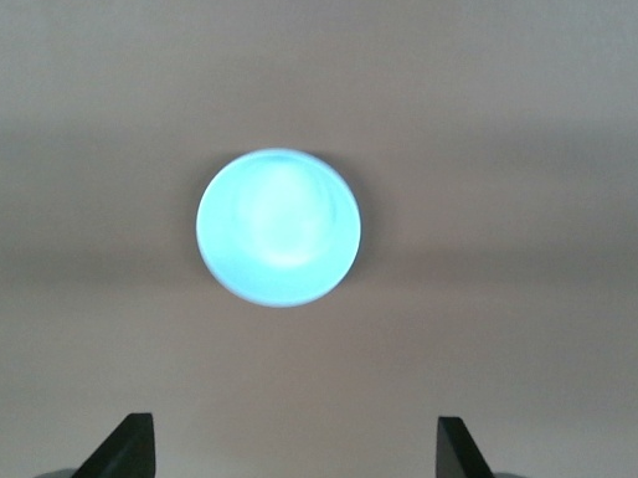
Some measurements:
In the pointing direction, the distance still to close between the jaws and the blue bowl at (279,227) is 0.239 meters.
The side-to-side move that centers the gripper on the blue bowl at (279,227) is 0.030 meters to the left.
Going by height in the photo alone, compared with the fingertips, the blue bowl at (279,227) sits higher.
